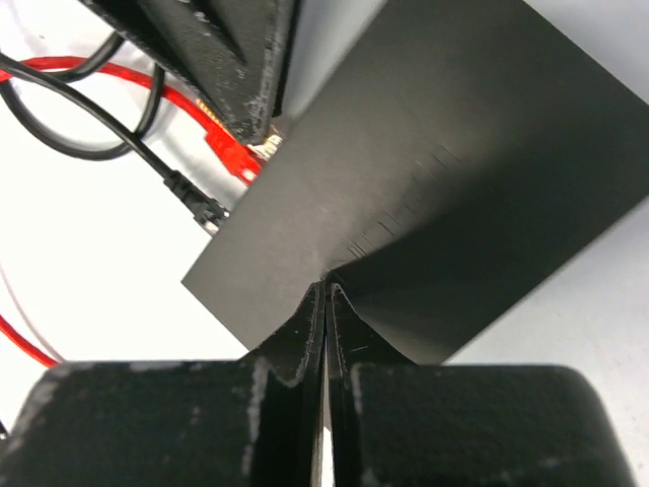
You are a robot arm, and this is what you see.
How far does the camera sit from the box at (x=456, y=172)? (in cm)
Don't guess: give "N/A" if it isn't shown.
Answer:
14.0
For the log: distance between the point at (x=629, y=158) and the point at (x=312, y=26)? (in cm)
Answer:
12.7
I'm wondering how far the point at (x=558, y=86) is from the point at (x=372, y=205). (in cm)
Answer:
7.0
